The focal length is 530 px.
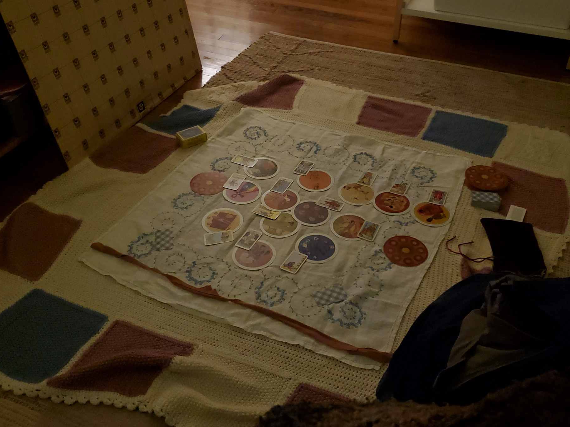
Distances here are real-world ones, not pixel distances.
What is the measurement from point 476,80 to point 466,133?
441 mm

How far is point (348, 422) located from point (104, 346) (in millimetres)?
652

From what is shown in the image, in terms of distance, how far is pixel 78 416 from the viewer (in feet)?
3.81

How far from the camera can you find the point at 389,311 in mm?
1329

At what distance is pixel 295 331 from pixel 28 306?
689 millimetres

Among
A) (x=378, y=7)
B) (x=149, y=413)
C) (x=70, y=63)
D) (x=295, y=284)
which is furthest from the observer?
(x=378, y=7)

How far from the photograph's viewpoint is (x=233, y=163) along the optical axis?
1821mm

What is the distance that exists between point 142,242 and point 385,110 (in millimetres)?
1048

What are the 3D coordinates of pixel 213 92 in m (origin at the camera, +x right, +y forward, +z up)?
(-0.29, 2.17, 0.49)

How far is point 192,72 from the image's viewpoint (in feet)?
7.66

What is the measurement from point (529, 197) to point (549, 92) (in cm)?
73

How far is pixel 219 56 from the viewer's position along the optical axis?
2.49 meters

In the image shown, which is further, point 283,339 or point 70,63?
point 70,63

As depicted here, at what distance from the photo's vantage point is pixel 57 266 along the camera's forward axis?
4.89 feet

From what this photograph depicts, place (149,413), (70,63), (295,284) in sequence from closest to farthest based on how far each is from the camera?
(149,413)
(295,284)
(70,63)

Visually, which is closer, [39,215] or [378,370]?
[378,370]

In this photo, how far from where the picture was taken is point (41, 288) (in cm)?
143

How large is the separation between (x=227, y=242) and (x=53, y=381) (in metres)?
0.56

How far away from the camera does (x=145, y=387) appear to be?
47.2 inches

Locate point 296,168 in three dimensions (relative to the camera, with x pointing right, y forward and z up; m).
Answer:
(0.04, 1.78, 0.15)

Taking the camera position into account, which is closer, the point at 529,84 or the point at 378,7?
the point at 529,84

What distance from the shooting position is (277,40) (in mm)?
2558

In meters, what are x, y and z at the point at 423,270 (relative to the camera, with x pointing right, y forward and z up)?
(0.37, 1.43, -0.15)
